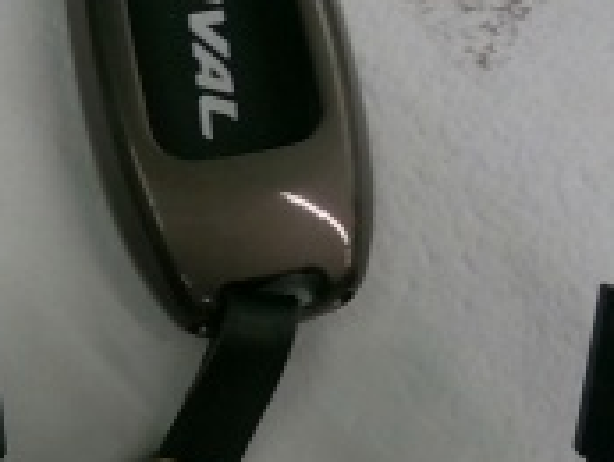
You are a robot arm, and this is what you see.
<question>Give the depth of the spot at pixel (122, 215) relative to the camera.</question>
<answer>around 111 mm</answer>
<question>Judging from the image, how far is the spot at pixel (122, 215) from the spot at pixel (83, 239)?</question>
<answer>around 12 mm</answer>
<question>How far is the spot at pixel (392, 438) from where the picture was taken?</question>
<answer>around 123 mm</answer>
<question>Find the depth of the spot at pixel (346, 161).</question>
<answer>around 116 mm</answer>
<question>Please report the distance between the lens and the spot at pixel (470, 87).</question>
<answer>around 140 mm</answer>
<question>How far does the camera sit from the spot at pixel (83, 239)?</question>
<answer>around 120 mm</answer>
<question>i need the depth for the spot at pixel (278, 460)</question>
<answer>around 118 mm</answer>
